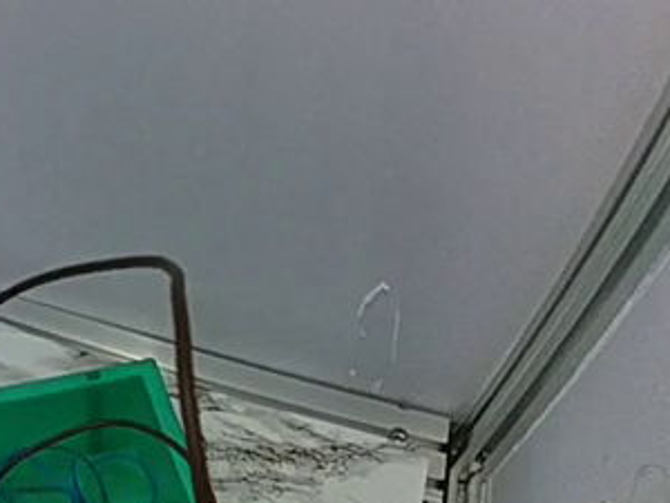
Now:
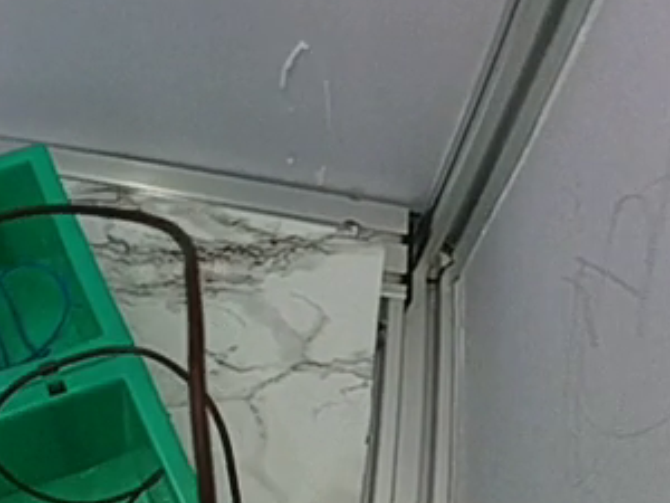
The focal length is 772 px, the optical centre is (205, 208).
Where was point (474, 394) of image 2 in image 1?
out of view
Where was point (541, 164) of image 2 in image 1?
[576, 407]
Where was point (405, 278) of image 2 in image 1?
[443, 483]
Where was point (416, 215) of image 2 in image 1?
[455, 425]
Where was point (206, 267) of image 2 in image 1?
[274, 467]
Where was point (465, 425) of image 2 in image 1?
out of view
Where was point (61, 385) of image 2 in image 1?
out of view
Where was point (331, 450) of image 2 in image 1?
out of view
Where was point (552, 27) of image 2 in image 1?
[602, 297]
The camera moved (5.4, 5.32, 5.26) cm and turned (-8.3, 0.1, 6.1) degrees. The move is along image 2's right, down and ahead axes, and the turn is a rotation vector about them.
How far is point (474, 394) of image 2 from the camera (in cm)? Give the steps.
In image 1: out of view, so can't triangulate
Depth: about 39.4 cm
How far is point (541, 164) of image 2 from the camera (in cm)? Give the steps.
In image 1: (576, 407)
Lens distortion: too large to triangulate
Depth: about 35.2 cm
